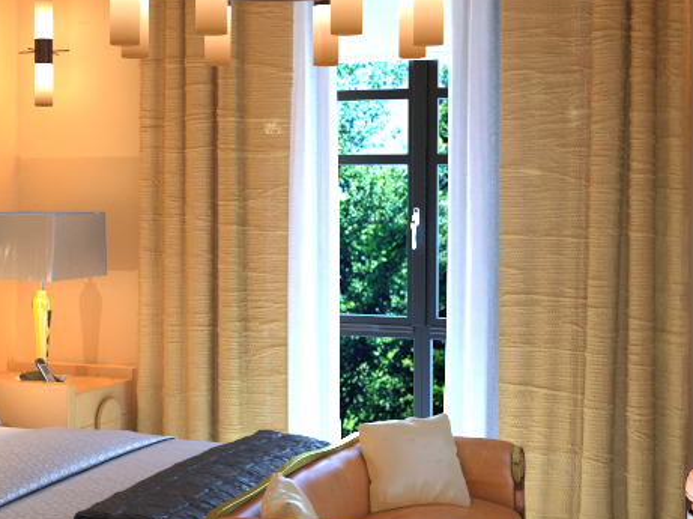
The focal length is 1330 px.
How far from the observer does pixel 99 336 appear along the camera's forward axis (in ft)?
21.0

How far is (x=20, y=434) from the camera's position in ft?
16.4

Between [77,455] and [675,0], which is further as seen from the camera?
[675,0]

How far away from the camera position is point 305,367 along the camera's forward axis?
19.4ft

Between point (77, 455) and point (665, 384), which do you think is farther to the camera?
point (665, 384)

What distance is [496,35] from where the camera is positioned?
5.68 metres

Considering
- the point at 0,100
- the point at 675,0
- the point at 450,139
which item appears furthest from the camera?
the point at 0,100

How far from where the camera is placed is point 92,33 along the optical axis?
6.35 meters

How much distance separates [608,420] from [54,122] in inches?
117

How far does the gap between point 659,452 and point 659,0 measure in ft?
5.91

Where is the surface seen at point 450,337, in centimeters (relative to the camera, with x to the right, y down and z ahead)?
(44, 33, 577)

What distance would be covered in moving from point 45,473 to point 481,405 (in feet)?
6.63

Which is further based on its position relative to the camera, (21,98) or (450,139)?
(21,98)

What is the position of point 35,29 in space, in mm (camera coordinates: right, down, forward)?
(-1469, -1087, 6180)

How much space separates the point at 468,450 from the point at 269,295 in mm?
1390

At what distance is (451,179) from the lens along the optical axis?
18.8 feet

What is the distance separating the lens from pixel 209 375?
604 centimetres

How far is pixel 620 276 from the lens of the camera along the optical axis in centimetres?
550

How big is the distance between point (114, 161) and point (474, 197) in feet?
5.90

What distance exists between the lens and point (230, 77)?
591cm

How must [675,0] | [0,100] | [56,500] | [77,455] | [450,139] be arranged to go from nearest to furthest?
1. [56,500]
2. [77,455]
3. [675,0]
4. [450,139]
5. [0,100]

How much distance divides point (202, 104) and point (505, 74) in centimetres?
136

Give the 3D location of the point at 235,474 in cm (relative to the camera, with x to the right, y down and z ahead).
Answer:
(-36, 70, 435)
